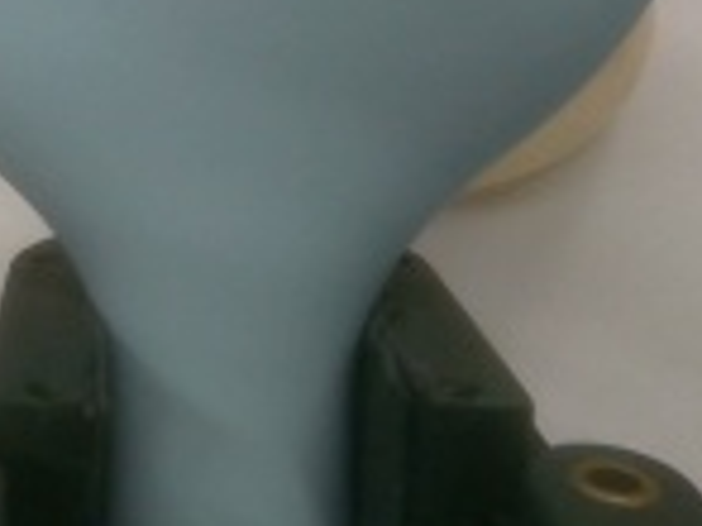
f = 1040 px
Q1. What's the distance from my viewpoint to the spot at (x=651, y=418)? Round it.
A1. It's about 22cm away.

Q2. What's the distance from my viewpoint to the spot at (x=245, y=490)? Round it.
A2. It's about 8cm away.

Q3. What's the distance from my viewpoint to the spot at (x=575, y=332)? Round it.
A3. It's about 23cm away.

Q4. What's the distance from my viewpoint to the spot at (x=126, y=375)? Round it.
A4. It's about 8cm away.

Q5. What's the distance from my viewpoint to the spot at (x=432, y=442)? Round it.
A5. It's about 8cm away.

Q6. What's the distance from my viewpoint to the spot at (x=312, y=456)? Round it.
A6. It's about 9cm away.

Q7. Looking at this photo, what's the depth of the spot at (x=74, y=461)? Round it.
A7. 7cm or so.

